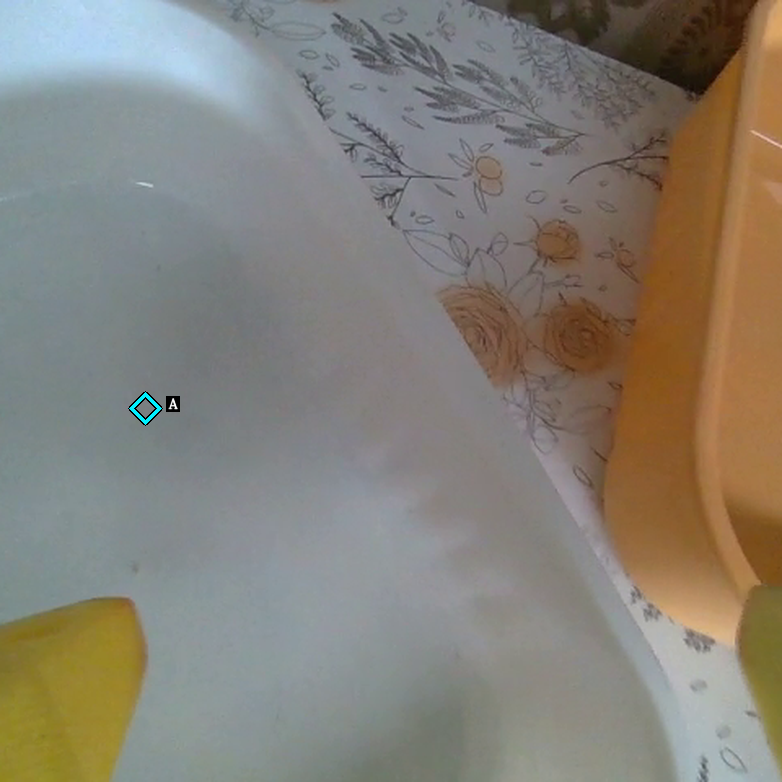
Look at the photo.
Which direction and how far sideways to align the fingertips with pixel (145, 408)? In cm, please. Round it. Left 8cm.
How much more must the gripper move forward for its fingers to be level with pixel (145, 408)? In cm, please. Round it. 9cm.
